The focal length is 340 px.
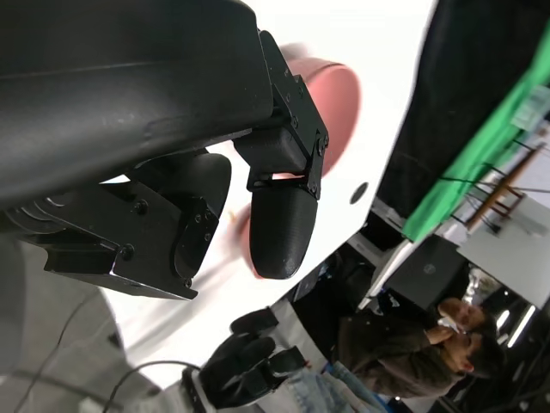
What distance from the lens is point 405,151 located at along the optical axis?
3.429 feet

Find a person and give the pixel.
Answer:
(430, 335)

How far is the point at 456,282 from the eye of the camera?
154.8cm

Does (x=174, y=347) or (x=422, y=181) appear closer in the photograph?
(x=174, y=347)

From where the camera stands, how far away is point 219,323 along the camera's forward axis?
63.6 cm

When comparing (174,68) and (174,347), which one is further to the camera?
(174,347)

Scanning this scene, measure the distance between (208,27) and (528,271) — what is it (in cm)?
165.6

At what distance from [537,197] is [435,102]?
110.3 cm

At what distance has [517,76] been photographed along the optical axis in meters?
0.73

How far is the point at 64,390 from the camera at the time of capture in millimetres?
1436

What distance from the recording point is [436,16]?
2.558 ft

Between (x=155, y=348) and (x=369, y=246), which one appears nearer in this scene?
(x=155, y=348)

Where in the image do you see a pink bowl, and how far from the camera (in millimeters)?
[339,113], 349 millimeters

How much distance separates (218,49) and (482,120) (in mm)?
935

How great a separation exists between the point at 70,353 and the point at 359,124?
140.1 centimetres

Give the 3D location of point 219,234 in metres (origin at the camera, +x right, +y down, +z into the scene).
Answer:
(-0.078, 0.036, 0.442)

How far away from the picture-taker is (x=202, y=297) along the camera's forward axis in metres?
0.52

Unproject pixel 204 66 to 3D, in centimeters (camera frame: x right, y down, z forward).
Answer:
(-1.5, -2.8, 6.9)

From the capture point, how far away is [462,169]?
3.091ft
